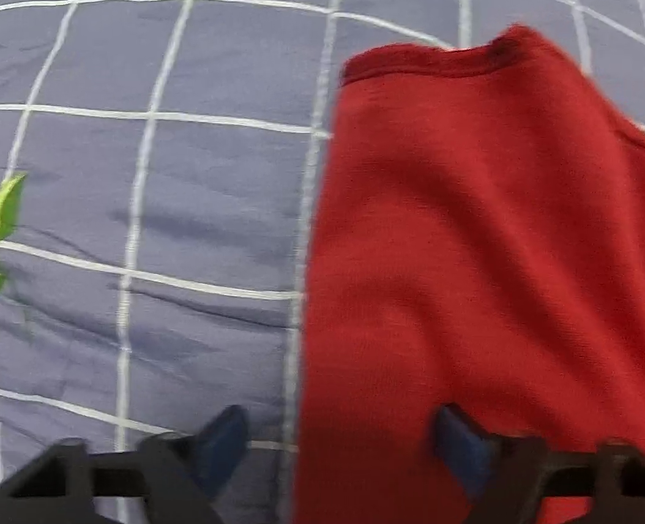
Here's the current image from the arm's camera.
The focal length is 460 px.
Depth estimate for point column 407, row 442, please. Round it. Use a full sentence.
Point column 407, row 442 appears at a camera distance of 14 centimeters.
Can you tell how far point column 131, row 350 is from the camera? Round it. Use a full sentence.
The distance from the camera to point column 131, row 350 is 17 centimeters.
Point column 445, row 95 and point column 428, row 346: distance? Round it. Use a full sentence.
Taking depth into account, point column 445, row 95 and point column 428, row 346 are 9 centimeters apart.
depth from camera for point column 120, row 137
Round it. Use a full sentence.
Relative to the camera, point column 120, row 137 sits at a depth of 18 centimeters.
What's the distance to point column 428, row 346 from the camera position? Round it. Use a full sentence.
By my estimate, point column 428, row 346 is 15 centimeters from the camera.
